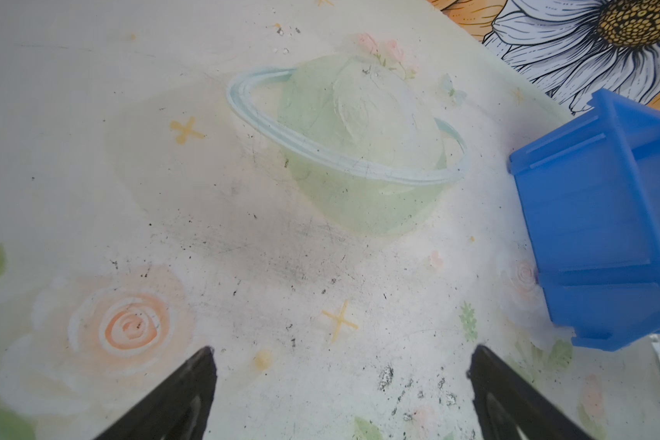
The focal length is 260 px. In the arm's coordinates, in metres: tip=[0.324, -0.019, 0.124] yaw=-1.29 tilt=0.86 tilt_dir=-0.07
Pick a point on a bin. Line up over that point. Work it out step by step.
Bin: at (609, 232)
Going straight down, the gripper lands at: (285, 338)
Gap right in the picture ≈ 0.293 m
Gap up in the picture ≈ 0.085 m
Picture right, in the arm's axes = (cos(yaw), sin(yaw)) = (cos(-1.29), sin(-1.29)) = (0.277, -0.961)
Picture up, in the arm's axes = (-sin(yaw), cos(yaw)) = (0.961, 0.277)
Move = gap right × picture right + gap up × picture up = 0.293 × (0.277, -0.961) + 0.085 × (0.961, 0.277) = (0.163, -0.258) m
Goal = tip + move = (0.324, -0.019) + (0.163, -0.258) = (0.487, -0.277) m
Distance to move = √(0.163² + (-0.258)²) = 0.305 m
Lined up before moving (within 0.02 m)? 0.305 ≥ 0.02, so no
